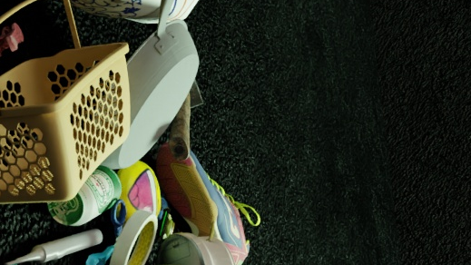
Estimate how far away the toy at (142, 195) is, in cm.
104.8
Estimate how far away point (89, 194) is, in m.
0.90
